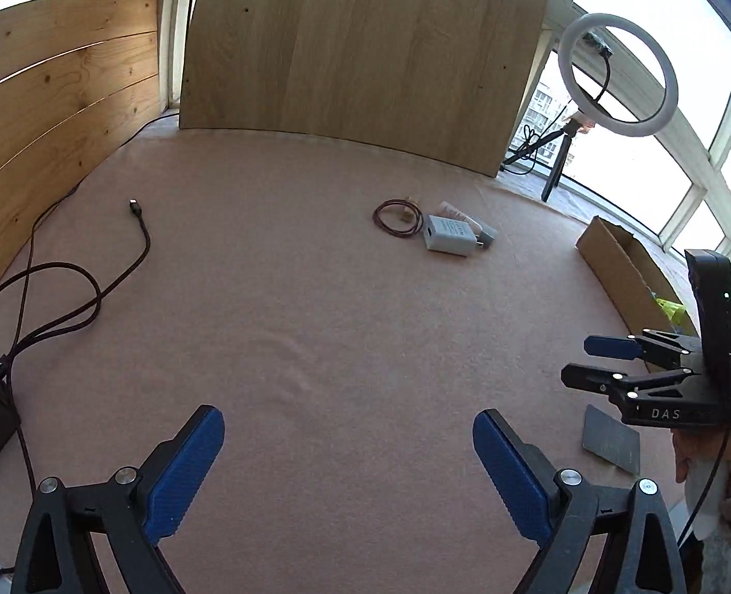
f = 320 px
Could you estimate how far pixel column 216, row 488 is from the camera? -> 12.8 centimeters.
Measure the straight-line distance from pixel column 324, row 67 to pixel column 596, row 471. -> 58.4 centimeters.
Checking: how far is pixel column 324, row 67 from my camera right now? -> 38.2 centimeters.
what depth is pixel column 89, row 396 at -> 13.3 centimeters.
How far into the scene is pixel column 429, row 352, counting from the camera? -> 22.2 centimeters.
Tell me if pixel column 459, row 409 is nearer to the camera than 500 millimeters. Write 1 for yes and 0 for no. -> 1
